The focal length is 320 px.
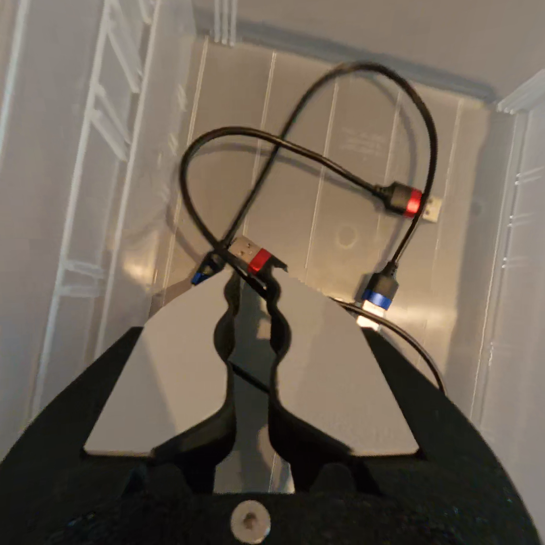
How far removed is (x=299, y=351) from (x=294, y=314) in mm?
16

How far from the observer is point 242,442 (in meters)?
0.16

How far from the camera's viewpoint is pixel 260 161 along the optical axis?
0.17m

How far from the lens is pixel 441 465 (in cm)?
5.9

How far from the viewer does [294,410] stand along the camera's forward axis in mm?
68

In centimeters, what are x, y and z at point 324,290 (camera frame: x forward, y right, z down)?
(17.1, 2.7, 1.0)

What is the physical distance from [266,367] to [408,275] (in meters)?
0.09

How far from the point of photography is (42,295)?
7.5cm

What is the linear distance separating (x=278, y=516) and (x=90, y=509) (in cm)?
3.1

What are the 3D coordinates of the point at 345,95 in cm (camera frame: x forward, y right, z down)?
(18.1, 3.7, -9.1)

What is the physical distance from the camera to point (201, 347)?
3.33 inches

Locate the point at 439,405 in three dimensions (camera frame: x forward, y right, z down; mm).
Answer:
(71, 36, 30)

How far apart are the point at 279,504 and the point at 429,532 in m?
0.02

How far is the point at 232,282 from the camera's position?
0.389ft

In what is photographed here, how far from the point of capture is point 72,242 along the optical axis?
0.09 m

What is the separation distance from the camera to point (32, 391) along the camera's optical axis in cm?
7.5
